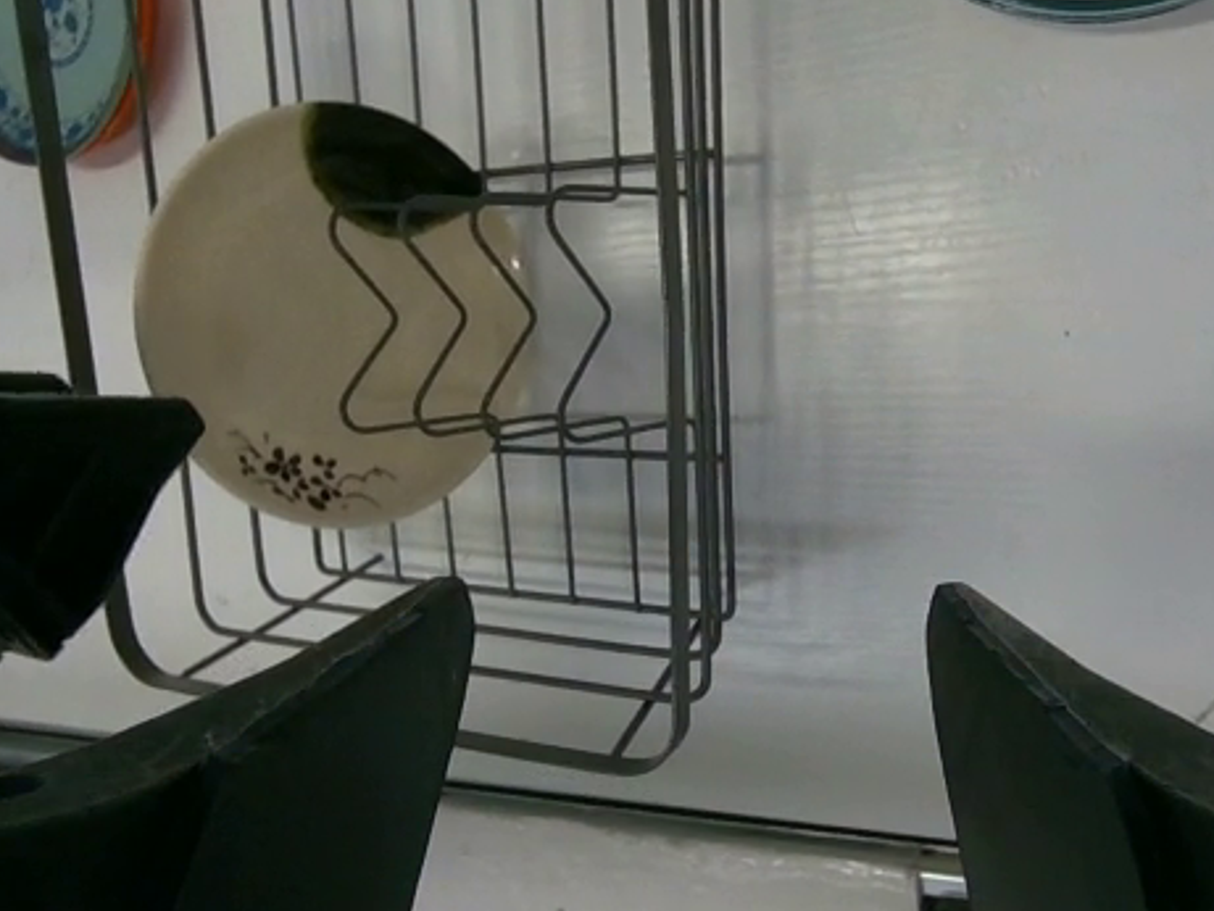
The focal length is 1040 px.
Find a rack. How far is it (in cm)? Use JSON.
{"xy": [591, 538], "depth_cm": 43.5}
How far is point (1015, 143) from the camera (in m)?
0.34
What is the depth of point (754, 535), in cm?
40.6
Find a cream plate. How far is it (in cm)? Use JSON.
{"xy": [269, 327], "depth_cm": 34.7}
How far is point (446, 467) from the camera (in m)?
0.40
